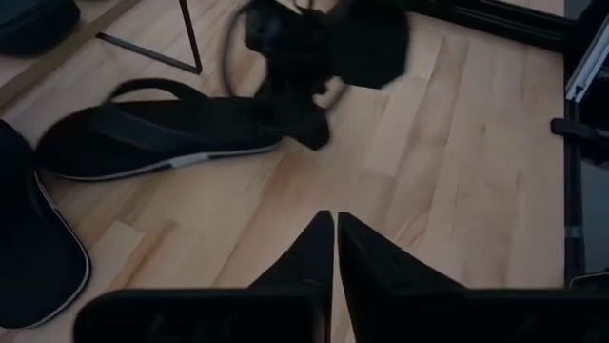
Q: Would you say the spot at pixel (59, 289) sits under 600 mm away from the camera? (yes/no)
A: yes
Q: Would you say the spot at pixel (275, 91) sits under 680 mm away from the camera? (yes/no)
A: yes
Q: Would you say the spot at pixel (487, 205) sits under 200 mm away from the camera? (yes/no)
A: no
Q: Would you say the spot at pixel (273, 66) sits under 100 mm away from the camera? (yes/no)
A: no
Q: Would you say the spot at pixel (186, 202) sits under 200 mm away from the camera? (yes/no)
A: no
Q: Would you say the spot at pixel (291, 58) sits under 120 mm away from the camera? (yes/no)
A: no
